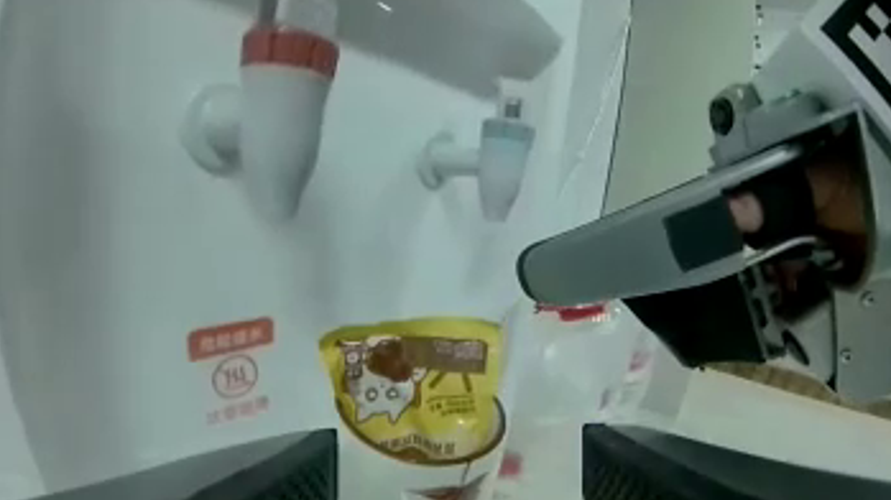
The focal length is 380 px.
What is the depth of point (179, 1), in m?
0.10
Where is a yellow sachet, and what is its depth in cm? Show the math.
Position in the image: (414, 389)
Opposite edges: (335, 401), (495, 385)
Size in the image = √((495 - 335)² + (401 - 385)²) = 161 px
True size ≈ 7.5 cm
Depth = focal length · true size / size in the image = 380 · 7.5 / 161 = 17.7 cm
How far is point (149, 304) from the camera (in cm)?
11.1
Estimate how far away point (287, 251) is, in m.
0.15
